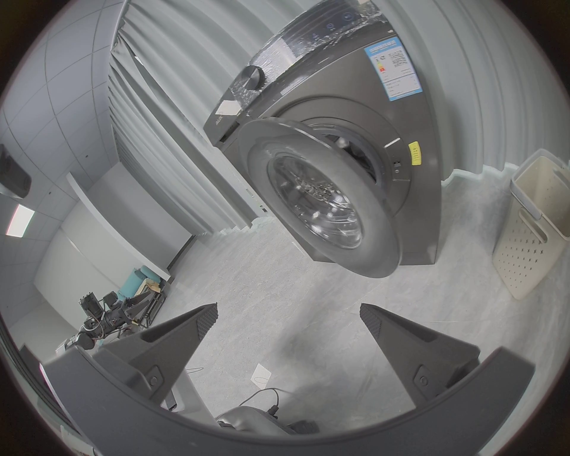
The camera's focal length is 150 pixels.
Need to know if the point at (x=201, y=219) is further from the camera than the point at (x=169, y=241). Nope.
Which object lies further away from the lens, the point at (x=352, y=118) or the point at (x=347, y=364)? The point at (x=347, y=364).
Is the point at (x=409, y=128) nearer the camera than the point at (x=179, y=250), or is it the reverse? The point at (x=409, y=128).
Give me the range from the camera to the point at (x=284, y=258). About 104.6 centimetres.
I'd like to know the distance between the point at (x=179, y=250) and the point at (x=352, y=118). About 413.3 centimetres.
